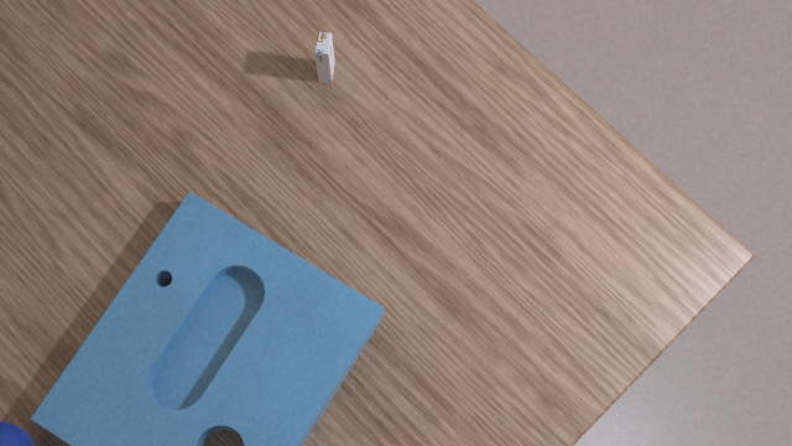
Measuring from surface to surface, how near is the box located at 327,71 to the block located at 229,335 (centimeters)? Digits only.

13.1

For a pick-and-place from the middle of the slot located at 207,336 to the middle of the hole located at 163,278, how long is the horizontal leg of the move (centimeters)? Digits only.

5.4

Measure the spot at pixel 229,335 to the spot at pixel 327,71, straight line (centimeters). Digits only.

21.3

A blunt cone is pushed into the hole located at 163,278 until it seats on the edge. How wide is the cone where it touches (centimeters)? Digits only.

1.2

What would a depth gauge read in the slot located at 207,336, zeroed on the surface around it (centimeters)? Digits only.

1.5

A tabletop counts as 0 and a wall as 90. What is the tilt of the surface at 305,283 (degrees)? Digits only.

0

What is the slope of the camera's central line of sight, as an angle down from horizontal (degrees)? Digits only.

73

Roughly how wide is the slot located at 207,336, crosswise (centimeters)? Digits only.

4.1

